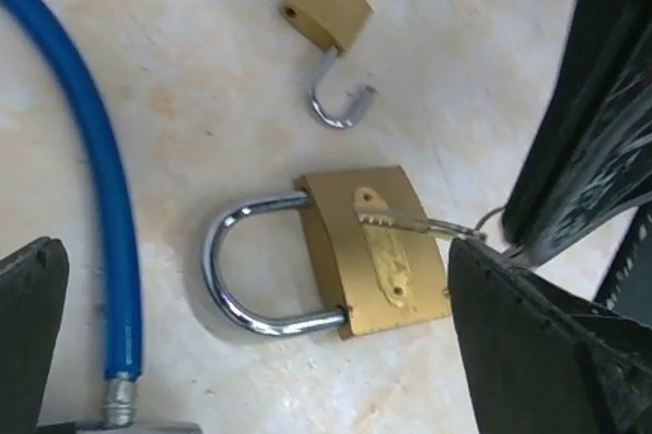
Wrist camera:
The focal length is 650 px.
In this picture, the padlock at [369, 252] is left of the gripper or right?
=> Should be right.
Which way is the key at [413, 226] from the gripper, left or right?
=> Hmm, right.
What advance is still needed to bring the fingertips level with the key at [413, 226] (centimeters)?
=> 7.4 cm in the pointing direction.
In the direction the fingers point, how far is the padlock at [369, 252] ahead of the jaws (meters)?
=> Roughly 0.059 m ahead of the tips.
